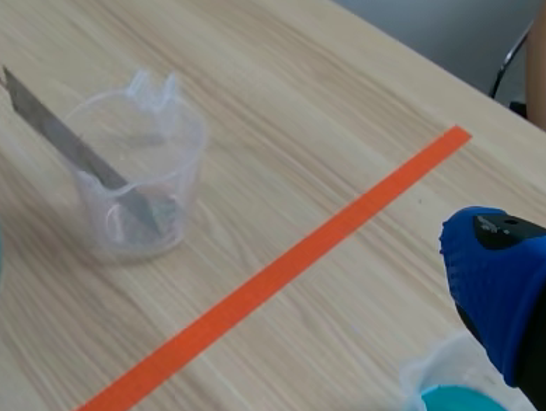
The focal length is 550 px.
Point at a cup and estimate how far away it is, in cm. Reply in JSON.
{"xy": [147, 135], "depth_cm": 42.8}
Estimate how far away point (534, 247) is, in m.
0.088
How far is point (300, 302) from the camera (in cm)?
38.7
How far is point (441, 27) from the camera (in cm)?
99.3
